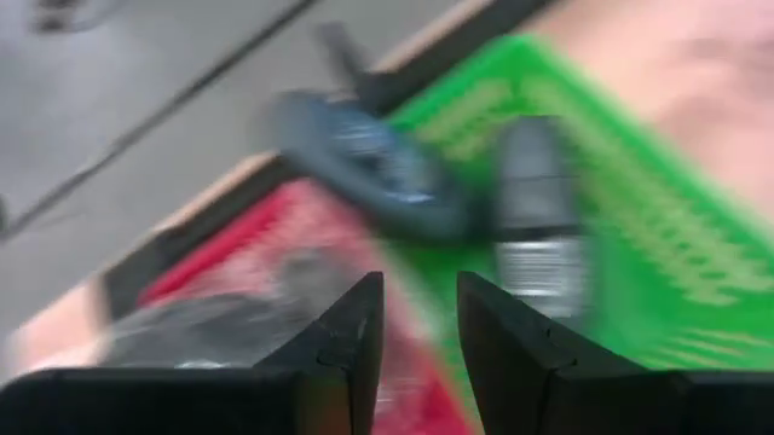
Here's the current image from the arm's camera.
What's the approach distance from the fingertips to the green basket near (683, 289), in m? 0.04 m.
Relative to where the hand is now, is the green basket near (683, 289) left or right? Right.
